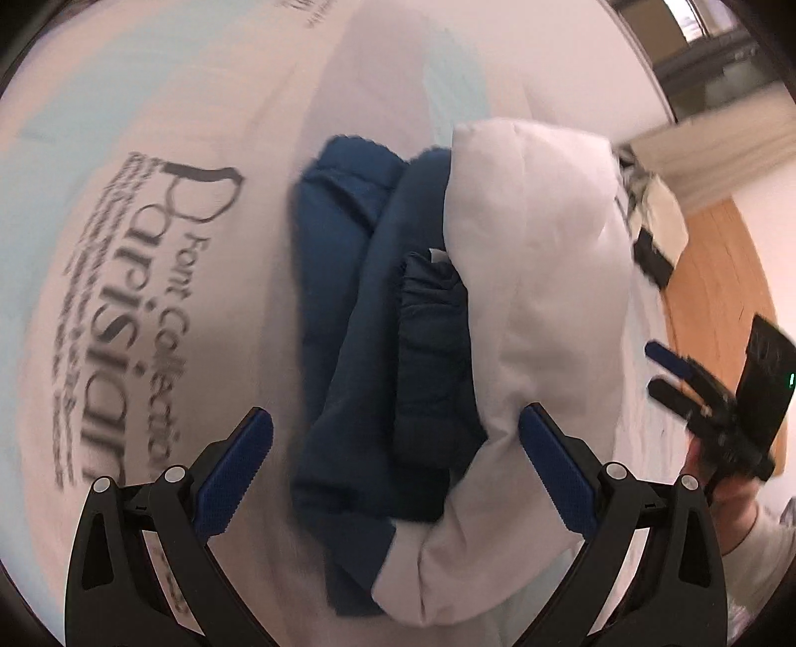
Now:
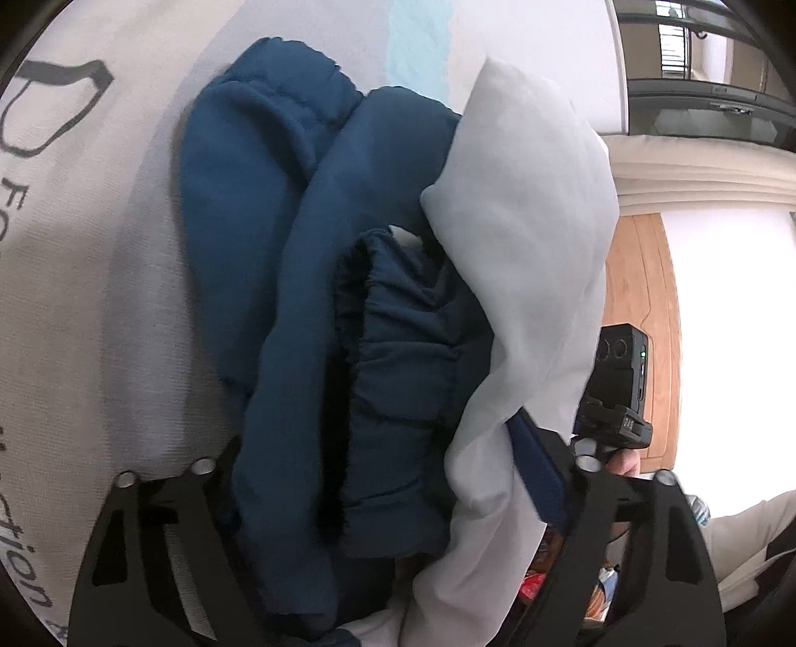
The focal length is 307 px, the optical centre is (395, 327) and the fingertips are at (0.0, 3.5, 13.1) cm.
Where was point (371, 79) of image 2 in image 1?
[421, 145]
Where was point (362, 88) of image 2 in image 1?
[407, 159]
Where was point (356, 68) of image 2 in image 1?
[408, 141]
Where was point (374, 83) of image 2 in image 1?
[421, 149]
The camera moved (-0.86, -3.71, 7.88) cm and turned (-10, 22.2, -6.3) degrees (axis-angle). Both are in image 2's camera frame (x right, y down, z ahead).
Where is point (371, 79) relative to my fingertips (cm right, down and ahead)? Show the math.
Same point in image 1: (421, 145)
Lens distortion: too large to triangulate
Depth by eye ≈ 19.7 cm
Right of the camera ≈ -2.1 cm
Down from the camera ≈ -21.1 cm
From the fingertips = (right, down, depth) − fingertips = (-2.1, -21.1, 19.7) − (0.0, 3.5, 13.1) = (-2.1, -24.6, 6.6) cm
Would the fingertips close on that exact spot? no
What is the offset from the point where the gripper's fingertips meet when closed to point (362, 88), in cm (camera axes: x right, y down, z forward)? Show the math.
Same point in image 1: (407, 159)
Lens distortion: too large to triangulate
Depth by eye ≈ 18.5 cm
Right of the camera ≈ -2.6 cm
Down from the camera ≈ -18.7 cm
From the fingertips = (right, down, depth) − fingertips = (-2.6, -18.7, 18.5) − (0.0, 3.5, 13.1) = (-2.6, -22.2, 5.4) cm
Would the fingertips close on that exact spot? no
